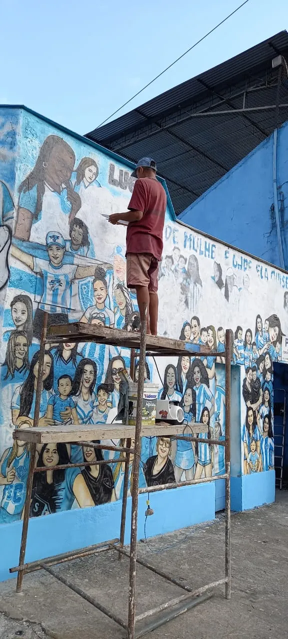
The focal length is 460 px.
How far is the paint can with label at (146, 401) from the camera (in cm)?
422.3
